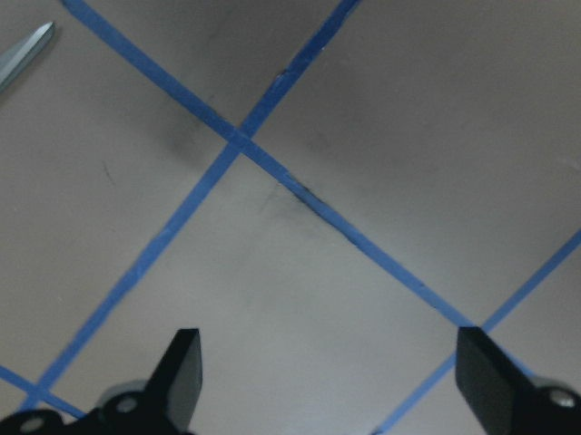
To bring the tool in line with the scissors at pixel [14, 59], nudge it left.
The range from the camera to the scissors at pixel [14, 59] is 23.5 centimeters.
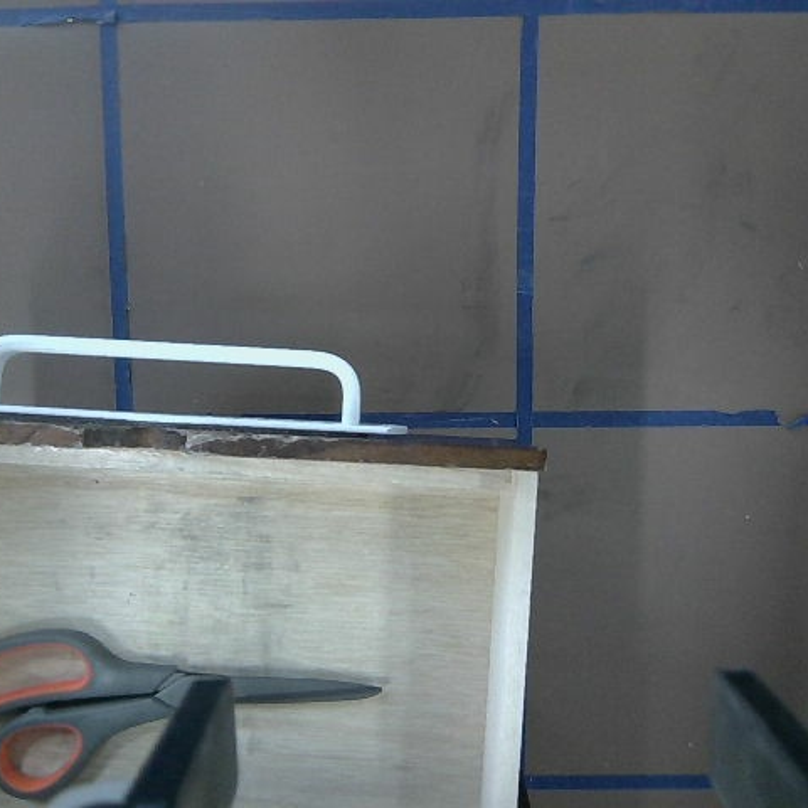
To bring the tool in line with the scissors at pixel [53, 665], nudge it left.
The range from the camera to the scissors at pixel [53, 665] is 36.5 centimeters.
